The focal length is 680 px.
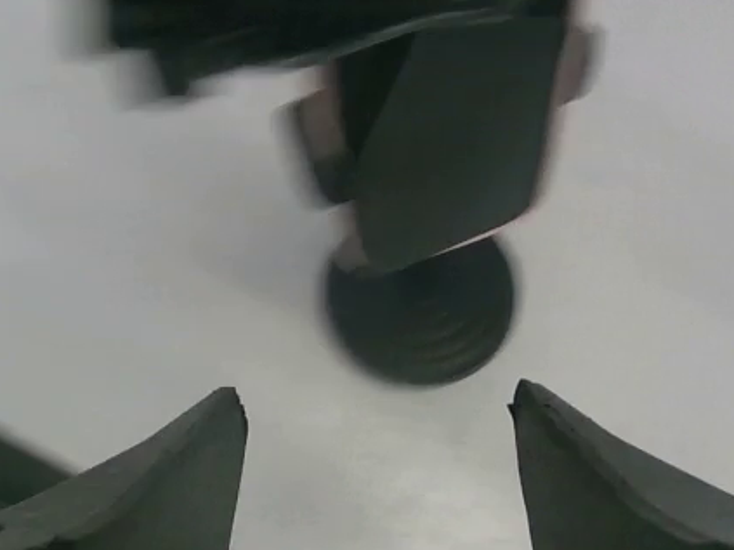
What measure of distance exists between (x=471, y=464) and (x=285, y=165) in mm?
208

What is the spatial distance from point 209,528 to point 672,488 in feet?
0.25

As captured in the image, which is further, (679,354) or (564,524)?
(679,354)

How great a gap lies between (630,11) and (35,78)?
0.39 metres

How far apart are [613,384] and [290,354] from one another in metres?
0.19

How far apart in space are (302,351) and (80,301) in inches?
5.02

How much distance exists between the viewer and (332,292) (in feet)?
1.28

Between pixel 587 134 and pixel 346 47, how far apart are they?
0.34 metres

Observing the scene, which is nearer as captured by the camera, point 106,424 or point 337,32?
point 337,32

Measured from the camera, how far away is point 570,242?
1.379ft

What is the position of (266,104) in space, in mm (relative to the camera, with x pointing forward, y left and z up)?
(429, 62, 105)

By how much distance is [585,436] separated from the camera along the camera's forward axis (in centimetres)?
10.8

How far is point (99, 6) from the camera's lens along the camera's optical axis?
0.362 feet

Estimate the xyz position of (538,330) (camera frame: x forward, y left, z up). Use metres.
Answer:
(0.401, -0.103, -0.033)

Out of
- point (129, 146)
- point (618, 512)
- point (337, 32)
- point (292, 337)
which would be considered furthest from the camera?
point (129, 146)

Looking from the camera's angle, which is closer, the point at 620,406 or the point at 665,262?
the point at 620,406

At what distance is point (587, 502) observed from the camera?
0.10 metres

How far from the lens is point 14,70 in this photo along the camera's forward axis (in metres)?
0.42

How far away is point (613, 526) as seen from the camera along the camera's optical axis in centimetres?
8.3

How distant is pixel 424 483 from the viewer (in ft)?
1.21

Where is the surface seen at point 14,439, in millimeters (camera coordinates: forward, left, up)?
(358, 187, -88)

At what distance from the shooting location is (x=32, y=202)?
397 mm

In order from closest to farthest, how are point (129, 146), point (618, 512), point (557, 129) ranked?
1. point (618, 512)
2. point (129, 146)
3. point (557, 129)
